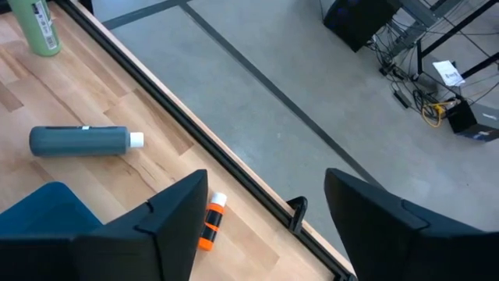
Query: Does the grey-blue bottle near (82, 140) stretch wider than 8 centimetres?
Result: No.
Query: What's the spatial distance between the small orange bottle near (210, 222) and the grey-blue bottle near (82, 140)? Round it.
Result: 25 centimetres.
Query: Depth of the small orange bottle near (210, 222) from the viewer? Round it.
Result: 44 centimetres.
